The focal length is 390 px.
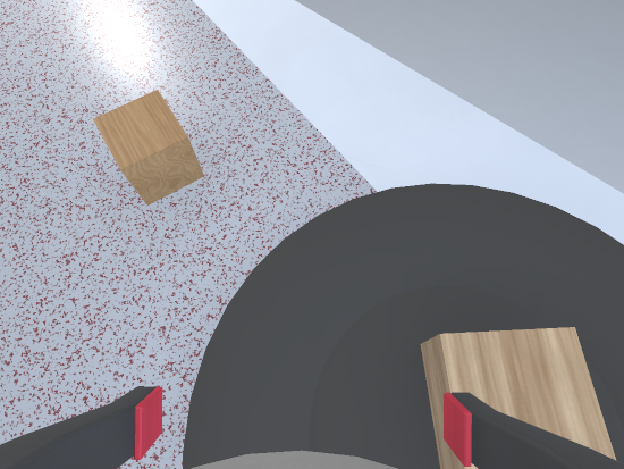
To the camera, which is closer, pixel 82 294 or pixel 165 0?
pixel 82 294

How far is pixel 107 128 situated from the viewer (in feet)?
0.64

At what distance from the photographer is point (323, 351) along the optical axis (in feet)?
0.60

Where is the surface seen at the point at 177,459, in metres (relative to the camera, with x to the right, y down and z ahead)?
(-0.059, 0.099, 0.167)

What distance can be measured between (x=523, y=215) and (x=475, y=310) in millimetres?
55

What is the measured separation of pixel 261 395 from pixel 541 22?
158.7 centimetres

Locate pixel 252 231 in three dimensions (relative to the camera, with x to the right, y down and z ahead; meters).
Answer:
(-0.033, -0.002, 0.213)

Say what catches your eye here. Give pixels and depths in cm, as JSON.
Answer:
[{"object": "plate", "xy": [404, 286], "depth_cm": 19.7}, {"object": "block", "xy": [515, 387], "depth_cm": 15.3}]

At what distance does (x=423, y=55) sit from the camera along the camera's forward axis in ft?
4.14

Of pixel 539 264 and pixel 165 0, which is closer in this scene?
pixel 539 264

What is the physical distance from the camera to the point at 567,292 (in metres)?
0.19

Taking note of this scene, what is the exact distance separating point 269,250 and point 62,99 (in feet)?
0.56

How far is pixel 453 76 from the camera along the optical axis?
122.7cm

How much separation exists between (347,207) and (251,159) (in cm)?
6.9

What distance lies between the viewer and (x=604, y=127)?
3.802ft

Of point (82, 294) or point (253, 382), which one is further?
point (82, 294)

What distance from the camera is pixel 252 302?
0.18 m

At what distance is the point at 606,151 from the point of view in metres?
1.12
